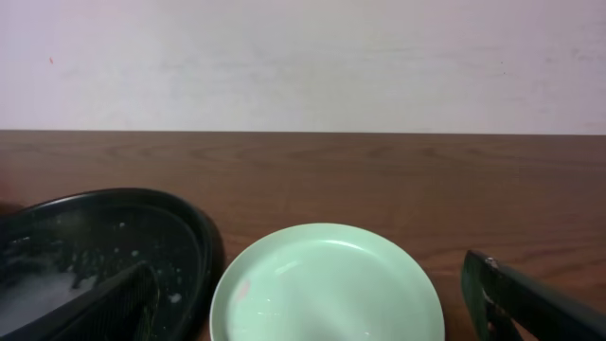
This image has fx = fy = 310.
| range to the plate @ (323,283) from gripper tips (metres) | 0.219 |
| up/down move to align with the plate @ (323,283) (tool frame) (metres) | down 0.154 |
